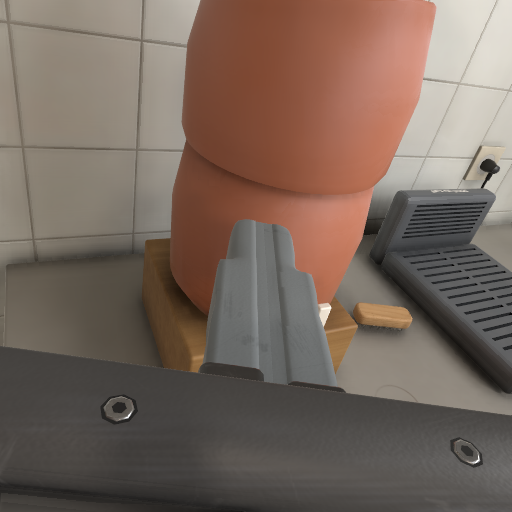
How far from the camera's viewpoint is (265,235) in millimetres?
139

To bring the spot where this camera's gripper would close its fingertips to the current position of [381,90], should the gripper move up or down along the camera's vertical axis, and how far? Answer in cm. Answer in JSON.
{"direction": "up", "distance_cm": 12.2}

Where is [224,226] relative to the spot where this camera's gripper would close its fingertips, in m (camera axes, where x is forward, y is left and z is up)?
(0.238, 0.030, 0.024)

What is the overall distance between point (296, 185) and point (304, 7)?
12.8 centimetres

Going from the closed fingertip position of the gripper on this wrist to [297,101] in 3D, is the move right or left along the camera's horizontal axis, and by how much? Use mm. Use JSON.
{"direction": "right", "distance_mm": 30}

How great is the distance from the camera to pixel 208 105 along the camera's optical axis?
1.146 feet

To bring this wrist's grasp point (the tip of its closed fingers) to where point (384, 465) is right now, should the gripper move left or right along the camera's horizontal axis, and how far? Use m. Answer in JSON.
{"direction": "right", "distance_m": 0.017}

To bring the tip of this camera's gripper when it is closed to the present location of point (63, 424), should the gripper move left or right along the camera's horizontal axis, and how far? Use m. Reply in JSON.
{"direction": "left", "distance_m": 0.025}

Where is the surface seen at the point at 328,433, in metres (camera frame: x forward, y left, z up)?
(0.060, -0.010, -0.025)

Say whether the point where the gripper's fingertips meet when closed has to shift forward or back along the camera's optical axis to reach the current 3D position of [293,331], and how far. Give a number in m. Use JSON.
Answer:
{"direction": "back", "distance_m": 0.055}

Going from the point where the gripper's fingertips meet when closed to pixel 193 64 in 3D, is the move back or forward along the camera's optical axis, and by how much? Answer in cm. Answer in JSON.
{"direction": "forward", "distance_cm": 20.2}

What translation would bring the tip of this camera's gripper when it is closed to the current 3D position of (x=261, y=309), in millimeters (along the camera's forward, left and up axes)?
(-48, -1, -17)

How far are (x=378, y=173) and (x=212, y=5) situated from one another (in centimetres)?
19.6

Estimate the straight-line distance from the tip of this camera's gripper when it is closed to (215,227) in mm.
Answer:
247

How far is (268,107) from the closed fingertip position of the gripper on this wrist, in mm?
200

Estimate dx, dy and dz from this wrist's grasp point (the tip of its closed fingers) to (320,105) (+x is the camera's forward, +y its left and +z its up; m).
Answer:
(0.161, -0.047, 0.108)

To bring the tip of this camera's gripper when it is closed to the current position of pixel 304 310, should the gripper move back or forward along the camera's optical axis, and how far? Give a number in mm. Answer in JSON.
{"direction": "back", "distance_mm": 46}

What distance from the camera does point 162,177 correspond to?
676mm

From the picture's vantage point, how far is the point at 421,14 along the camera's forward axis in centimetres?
31.5

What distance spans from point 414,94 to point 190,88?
0.622 ft
